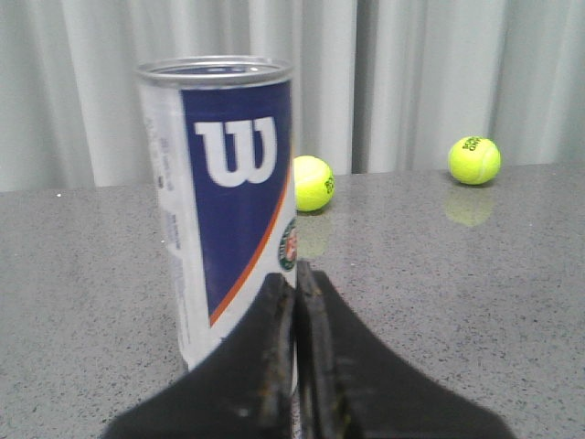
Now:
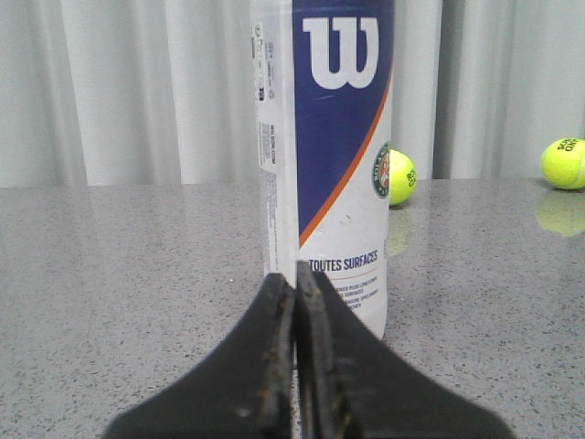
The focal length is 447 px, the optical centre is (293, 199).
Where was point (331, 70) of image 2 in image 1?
[229, 170]
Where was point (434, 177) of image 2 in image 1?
[353, 171]
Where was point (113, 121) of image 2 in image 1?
[11, 122]
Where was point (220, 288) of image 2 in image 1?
[138, 330]
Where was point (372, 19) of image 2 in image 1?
[267, 118]
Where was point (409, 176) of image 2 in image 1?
[327, 183]
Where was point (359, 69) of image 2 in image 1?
[257, 166]
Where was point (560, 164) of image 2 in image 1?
[464, 163]
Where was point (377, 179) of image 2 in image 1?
[283, 257]
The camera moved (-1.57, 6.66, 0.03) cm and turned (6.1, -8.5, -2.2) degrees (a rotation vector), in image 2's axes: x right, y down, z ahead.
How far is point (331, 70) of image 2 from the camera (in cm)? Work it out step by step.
Match in image 1: (229, 170)
Lens distortion: small
Corrected for the turn = (229, 170) rotated by (-6.1, 8.5, 2.2) degrees = (296, 217)
Disparity in y = 217 − 70 = 147 px
Pixels from centre = 217 − 199 = 18 px
Depth = (focal length × move down − pixels from centre × move ahead) ÷ disparity = (447 × 6.66 − 18 × 0.03) ÷ 147 = (2977.02 − 0.54) ÷ 147 = 2976.48 ÷ 147 = 20.2 cm
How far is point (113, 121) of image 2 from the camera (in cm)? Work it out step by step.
Match in image 1: (11, 122)
Lens distortion: small
Corrected for the turn = (11, 122) rotated by (-6.1, 8.5, 2.2) degrees = (101, 166)
Disparity in y = 166 − 121 = 45 px
Pixels from centre = 166 − 199 = -33 px
Depth = (focal length × move down − pixels from centre × move ahead) ÷ disparity = (447 × 6.66 − (-33) × 0.03) ÷ 45 = (2977.02 − (-0.99)) ÷ 45 = 2978.01 ÷ 45 = 66.2 cm
